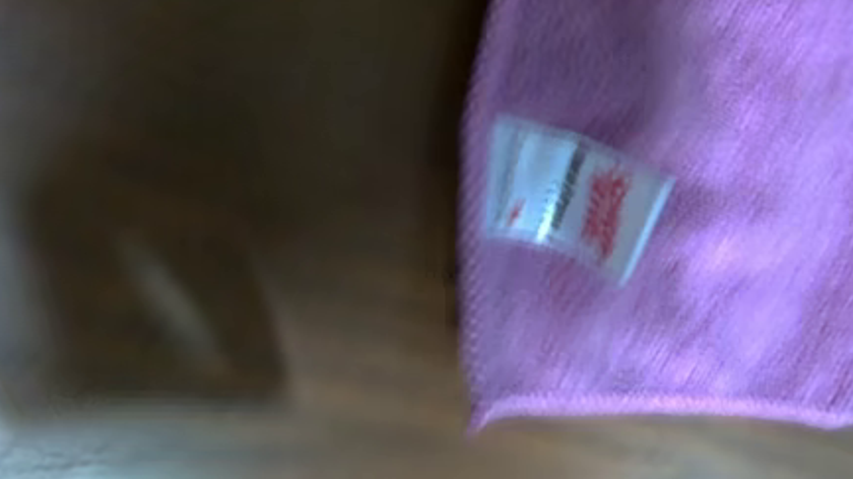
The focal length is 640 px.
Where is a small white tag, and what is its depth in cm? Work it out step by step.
Position in the image: (576, 200)
Opposite edges: (550, 247), (588, 141)
Size in the image = sqrt((588 - 550)^2 + (247 - 141)^2) = 113 px
Physical size: about 2.1 cm
Distance from the camera = focal length * physical size / size in the image = 640 * 2.1 / 113 = 11.9 cm
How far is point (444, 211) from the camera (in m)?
0.118
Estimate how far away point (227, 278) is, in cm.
10.4
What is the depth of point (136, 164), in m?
0.092
